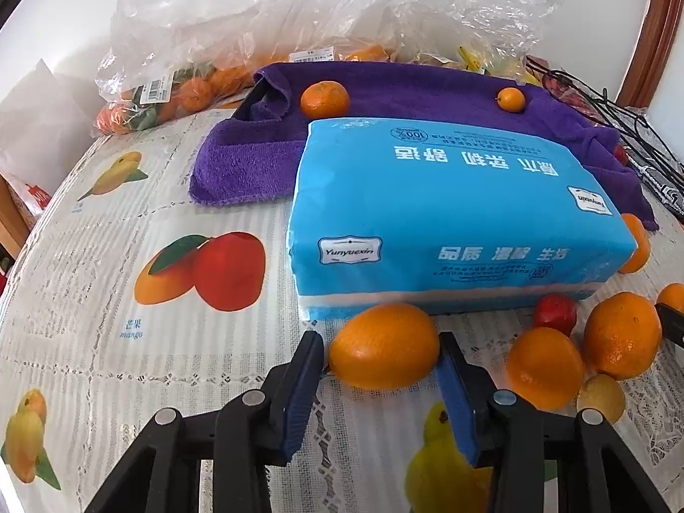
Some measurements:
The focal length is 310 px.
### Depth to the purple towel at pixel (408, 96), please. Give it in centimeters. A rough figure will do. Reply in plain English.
The purple towel at pixel (408, 96) appears at a camera distance of 30cm.

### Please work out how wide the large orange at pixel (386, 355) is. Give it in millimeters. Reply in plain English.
The span of the large orange at pixel (386, 355) from edge to edge is 40mm.

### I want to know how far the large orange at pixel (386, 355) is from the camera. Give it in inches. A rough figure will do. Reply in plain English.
From where the picture was taken, the large orange at pixel (386, 355) is about 4in away.

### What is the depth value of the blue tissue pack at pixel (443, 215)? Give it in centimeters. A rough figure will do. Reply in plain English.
The estimated depth of the blue tissue pack at pixel (443, 215) from the camera is 10cm.

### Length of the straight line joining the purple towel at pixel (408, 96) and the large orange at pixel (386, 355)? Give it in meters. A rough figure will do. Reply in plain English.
The direct distance between the purple towel at pixel (408, 96) and the large orange at pixel (386, 355) works out to 0.30m.

